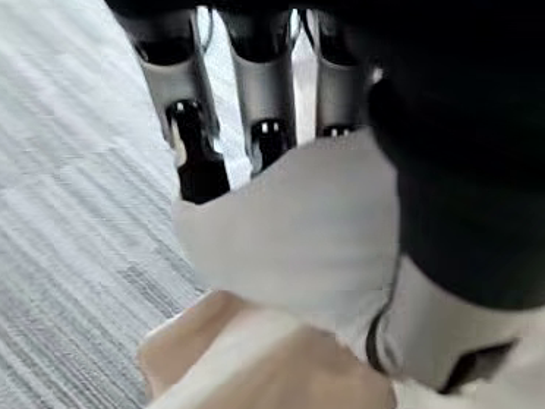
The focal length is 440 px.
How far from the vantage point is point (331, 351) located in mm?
142

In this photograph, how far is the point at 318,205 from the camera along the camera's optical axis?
0.119 meters

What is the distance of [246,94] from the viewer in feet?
0.484

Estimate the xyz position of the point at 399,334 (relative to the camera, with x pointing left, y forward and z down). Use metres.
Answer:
(-0.029, 0.100, 0.029)

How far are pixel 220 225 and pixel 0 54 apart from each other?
3.940 feet

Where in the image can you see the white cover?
[290, 232]

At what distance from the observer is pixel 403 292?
3.67 inches

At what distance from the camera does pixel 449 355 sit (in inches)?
3.75

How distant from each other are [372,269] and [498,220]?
49 mm

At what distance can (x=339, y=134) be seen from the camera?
155 millimetres

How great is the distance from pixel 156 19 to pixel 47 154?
94.4 centimetres

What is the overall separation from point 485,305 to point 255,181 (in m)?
0.069

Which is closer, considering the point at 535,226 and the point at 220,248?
the point at 535,226

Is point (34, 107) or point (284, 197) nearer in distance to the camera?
point (284, 197)

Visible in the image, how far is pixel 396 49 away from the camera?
63 millimetres

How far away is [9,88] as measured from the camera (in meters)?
1.027

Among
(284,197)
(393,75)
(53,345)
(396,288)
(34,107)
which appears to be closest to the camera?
(393,75)

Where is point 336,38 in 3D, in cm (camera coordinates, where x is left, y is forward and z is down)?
(-1.8, 12.5, -4.8)
